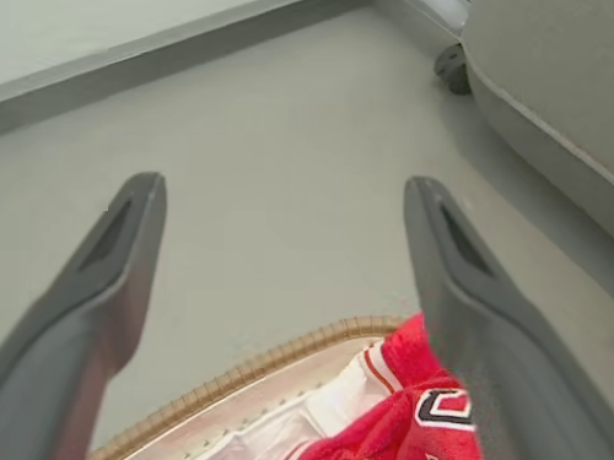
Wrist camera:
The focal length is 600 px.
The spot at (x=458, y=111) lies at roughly 0.686 m from the camera.
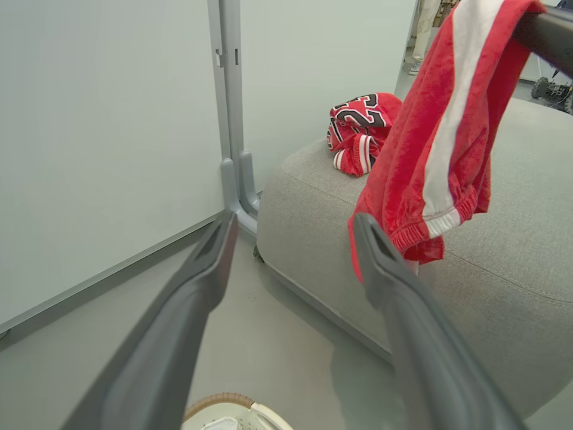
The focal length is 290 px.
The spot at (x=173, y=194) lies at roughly 0.715 m from the camera.
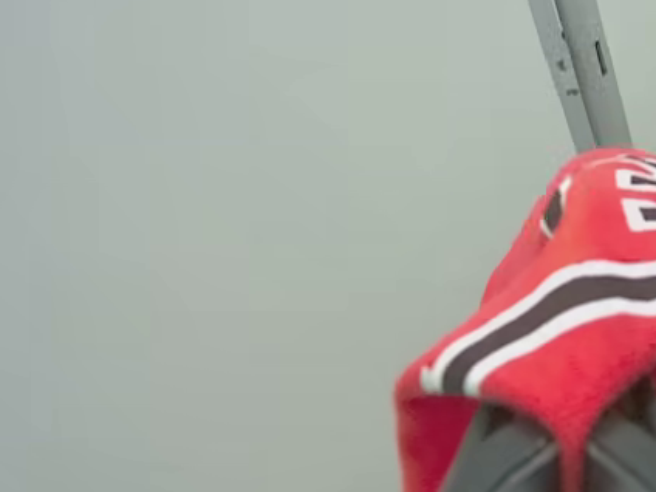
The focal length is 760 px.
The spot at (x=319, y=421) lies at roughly 0.662 m from the camera.
